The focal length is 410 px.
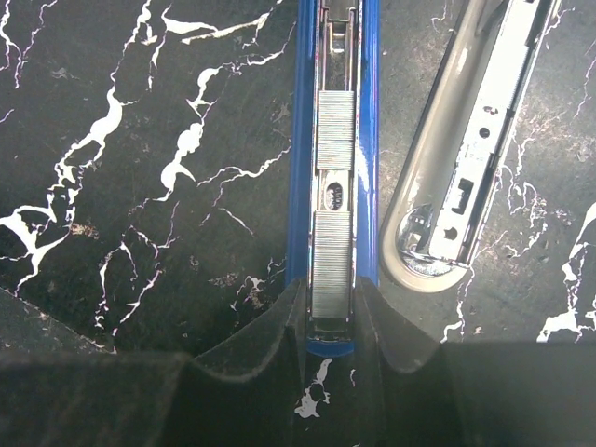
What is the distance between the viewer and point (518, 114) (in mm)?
159

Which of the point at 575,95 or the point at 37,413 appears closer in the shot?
the point at 37,413

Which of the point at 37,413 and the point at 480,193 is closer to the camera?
the point at 37,413

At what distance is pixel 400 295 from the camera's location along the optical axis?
6.36 inches

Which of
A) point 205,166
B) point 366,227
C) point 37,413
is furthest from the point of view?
point 205,166

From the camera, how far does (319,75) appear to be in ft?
0.497

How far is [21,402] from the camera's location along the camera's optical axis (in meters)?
0.037

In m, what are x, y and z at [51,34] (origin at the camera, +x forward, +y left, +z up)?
(0.173, 0.099, 0.076)

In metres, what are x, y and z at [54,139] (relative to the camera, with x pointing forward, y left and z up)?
(0.172, 0.098, 0.034)

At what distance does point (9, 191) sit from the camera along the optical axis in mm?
173

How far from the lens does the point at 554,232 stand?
0.518 feet

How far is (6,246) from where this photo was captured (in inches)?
6.80

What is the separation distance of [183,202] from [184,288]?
1.36 inches

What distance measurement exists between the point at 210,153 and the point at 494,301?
13.1 centimetres

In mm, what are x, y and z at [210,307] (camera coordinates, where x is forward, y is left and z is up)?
(167, 35, -34)

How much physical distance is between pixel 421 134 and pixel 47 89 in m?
0.153

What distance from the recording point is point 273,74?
0.547 feet

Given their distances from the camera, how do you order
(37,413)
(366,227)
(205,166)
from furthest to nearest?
1. (205,166)
2. (366,227)
3. (37,413)

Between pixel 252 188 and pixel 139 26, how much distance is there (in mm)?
81

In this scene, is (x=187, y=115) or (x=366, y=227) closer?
(x=366, y=227)

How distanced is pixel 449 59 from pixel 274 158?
0.273 feet

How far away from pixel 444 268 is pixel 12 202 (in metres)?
0.177

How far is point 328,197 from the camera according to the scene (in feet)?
0.477
